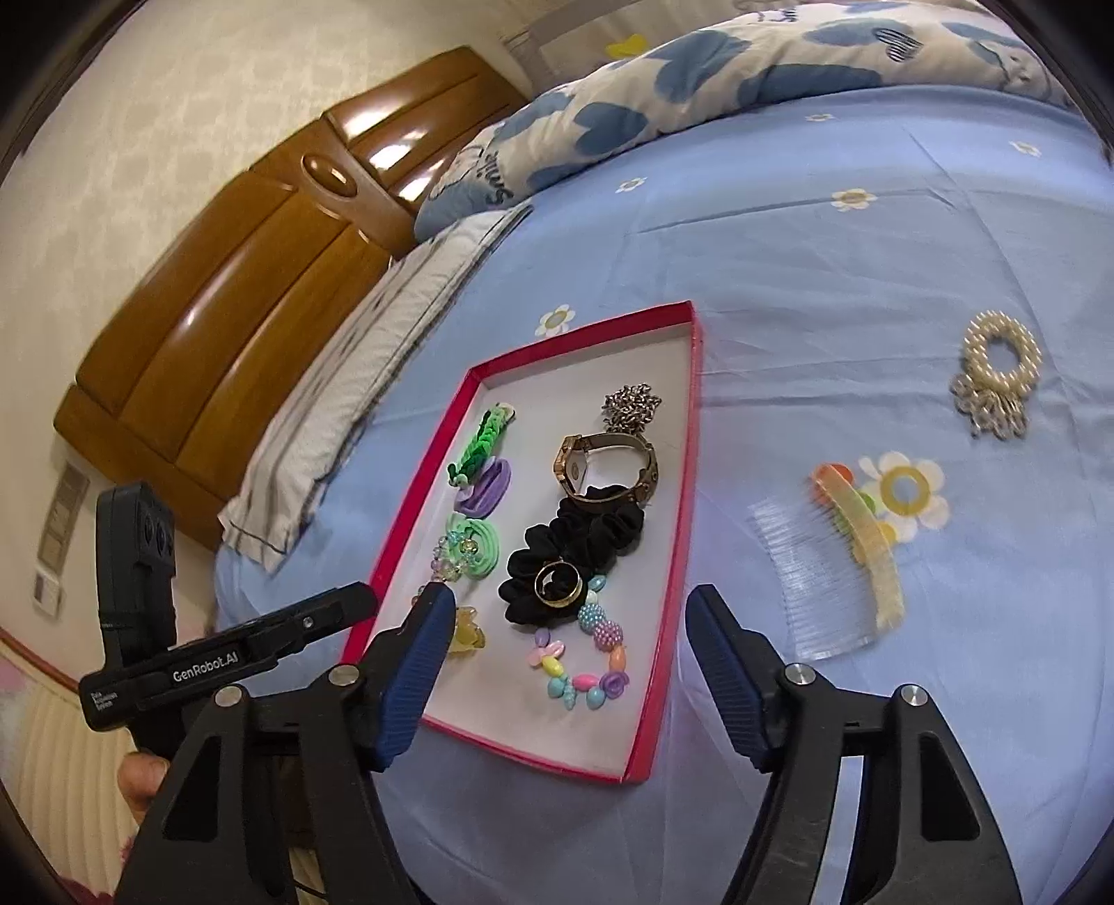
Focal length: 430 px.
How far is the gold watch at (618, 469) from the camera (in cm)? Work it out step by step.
Real span ≈ 5.7 cm
Edge pixels: (555, 475), (657, 467)
Span in the image = √((657 - 555)² + (475 - 467)²) = 102 px
Depth = focal length · real span / span in the image = 430 · 5.7 / 102 = 24.0 cm
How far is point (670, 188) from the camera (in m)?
0.44
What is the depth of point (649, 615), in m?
0.19
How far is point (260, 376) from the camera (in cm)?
73.0
